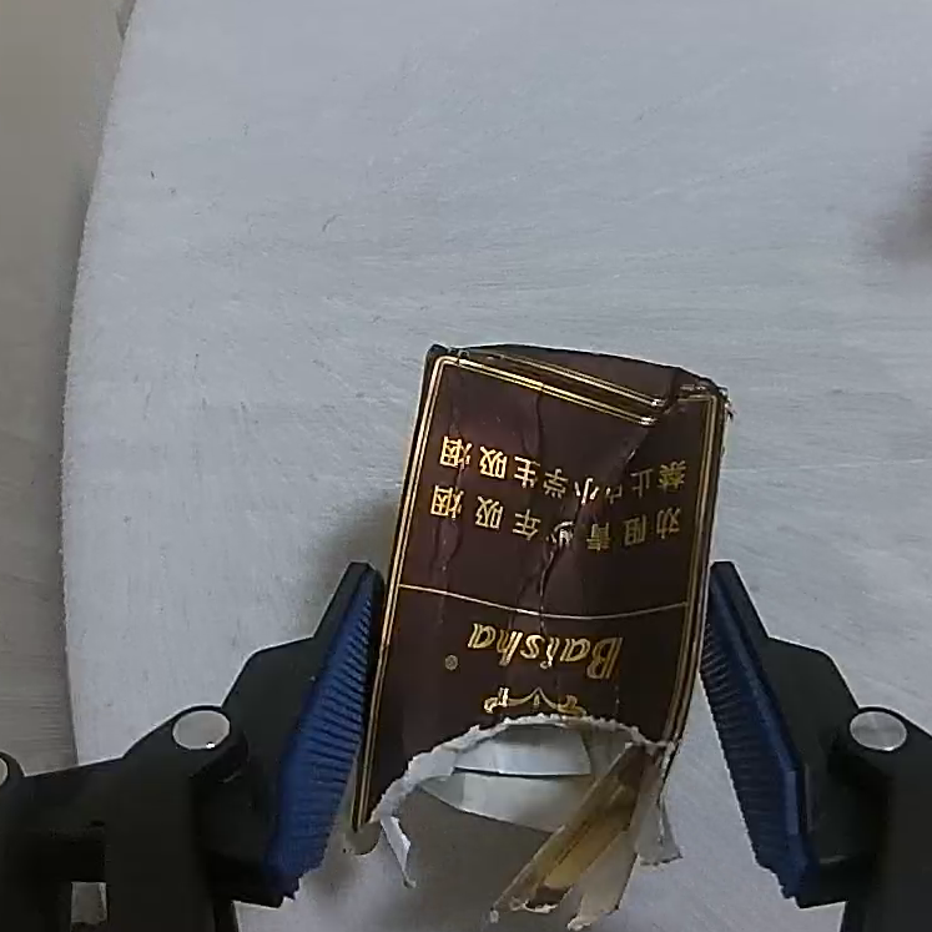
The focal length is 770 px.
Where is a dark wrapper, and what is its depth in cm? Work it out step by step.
Position in the image: (557, 493)
Edge pixels: (390, 576), (701, 625)
Apparent size = sqrt((701 - 390)^2 + (625 - 576)^2) = 315 px
Real size ≈ 4.3 cm
Depth = focal length * real size / apparent size = 770 * 4.3 / 315 = 10.5 cm
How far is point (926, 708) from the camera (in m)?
0.142
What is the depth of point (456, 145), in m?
0.190
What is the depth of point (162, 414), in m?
0.164
